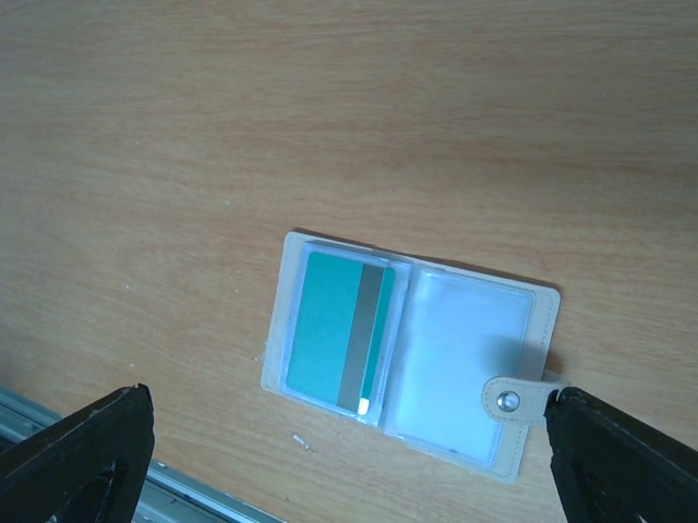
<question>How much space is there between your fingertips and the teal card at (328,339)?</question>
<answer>15.8 centimeters</answer>
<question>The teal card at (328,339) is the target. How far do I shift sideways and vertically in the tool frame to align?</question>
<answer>1.2 centimeters left / 8.1 centimeters down</answer>
